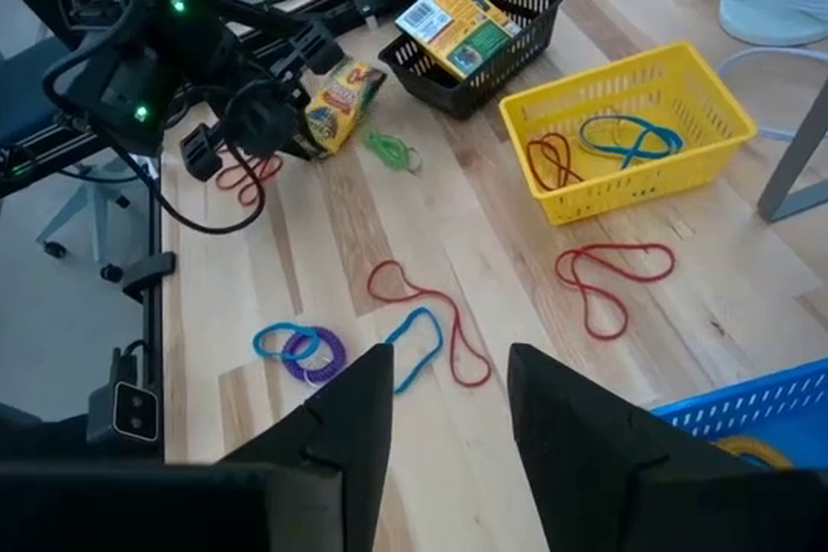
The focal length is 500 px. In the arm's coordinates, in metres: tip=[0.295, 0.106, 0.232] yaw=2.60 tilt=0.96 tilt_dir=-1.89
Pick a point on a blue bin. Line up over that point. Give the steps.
Blue bin: at (818, 408)
Spot straight below the gripper: (540, 514)
Error right in the picture ≈ 0.166 m
Error up in the picture ≈ 0.050 m
Picture right, in the arm's axes = (cos(yaw), sin(yaw)) = (cos(2.60), sin(2.60)) = (-0.857, 0.516)
Picture up, in the arm's axes = (-sin(yaw), cos(yaw)) = (-0.516, -0.857)
Move = error right × picture right + error up × picture up = 0.166 × (-0.857, 0.516) + 0.050 × (-0.516, -0.857) = (-0.168, 0.043) m
Target = tip + move = (0.295, 0.106) + (-0.168, 0.043) = (0.127, 0.149) m
Length of the move = √((-0.168)² + 0.043²) = 0.173 m
Already lined up (within 0.02 m)? 0.173 ≥ 0.02, so no
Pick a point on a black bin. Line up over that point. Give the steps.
Black bin: at (453, 94)
Spot straight below the gripper: (540, 514)
Error right in the picture ≈ -0.025 m
Error up in the picture ≈ 0.343 m
Picture right, in the arm's axes = (cos(yaw), sin(yaw)) = (cos(2.60), sin(2.60)) = (-0.857, 0.516)
Picture up, in the arm's axes = (-sin(yaw), cos(yaw)) = (-0.516, -0.857)
Move = error right × picture right + error up × picture up = -0.025 × (-0.857, 0.516) + 0.343 × (-0.516, -0.857) = (-0.156, -0.307) m
Target = tip + move = (0.295, 0.106) + (-0.156, -0.307) = (0.139, -0.201) m
Length of the move = √((-0.156)² + (-0.307)²) = 0.344 m
Already lined up (within 0.02 m)? 0.344 ≥ 0.02, so no
